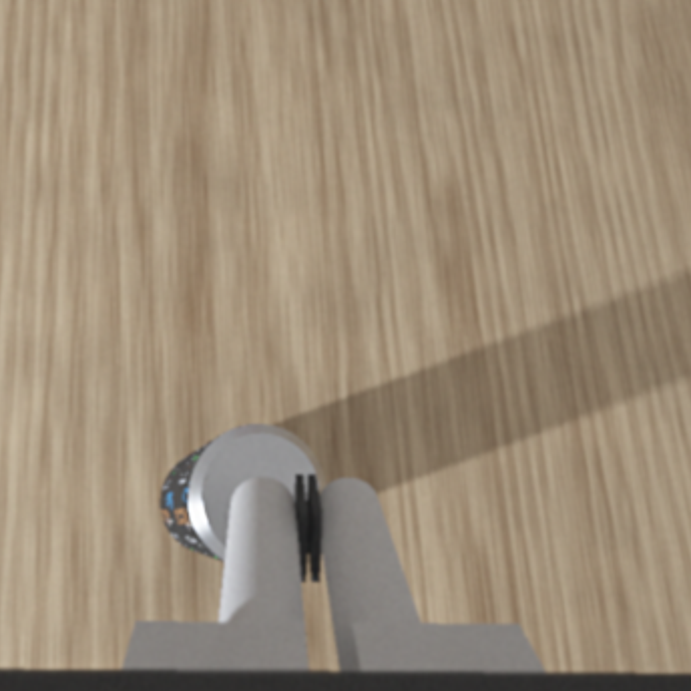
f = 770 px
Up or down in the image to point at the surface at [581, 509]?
Down
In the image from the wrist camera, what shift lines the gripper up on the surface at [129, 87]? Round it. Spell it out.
Left by nine centimetres and up by twelve centimetres
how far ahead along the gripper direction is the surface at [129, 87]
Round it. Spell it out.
Thirty-two centimetres
